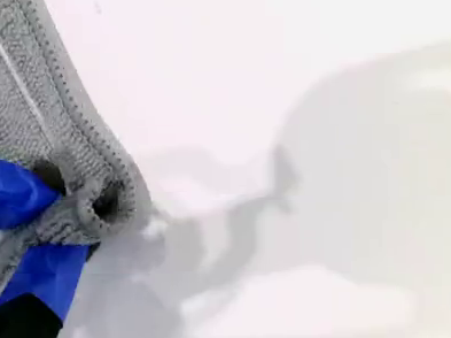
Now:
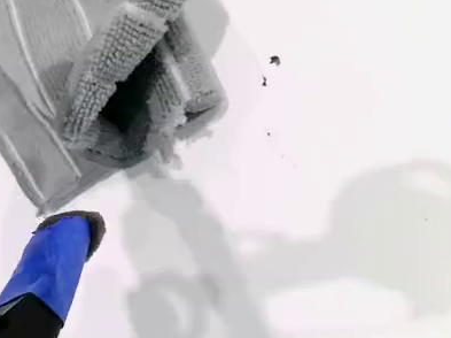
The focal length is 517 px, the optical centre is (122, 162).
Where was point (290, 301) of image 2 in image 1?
out of view
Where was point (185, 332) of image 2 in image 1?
out of view
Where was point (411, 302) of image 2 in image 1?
out of view
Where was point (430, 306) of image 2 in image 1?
out of view
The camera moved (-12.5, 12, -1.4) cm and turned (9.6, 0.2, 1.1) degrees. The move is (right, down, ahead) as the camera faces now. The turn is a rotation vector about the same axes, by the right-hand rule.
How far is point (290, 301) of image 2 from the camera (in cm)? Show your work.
Match in image 1: out of view, so can't triangulate
Depth by eye ≈ 20.3 cm
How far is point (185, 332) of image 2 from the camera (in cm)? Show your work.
Match in image 1: out of view, so can't triangulate
Depth by eye ≈ 22.1 cm
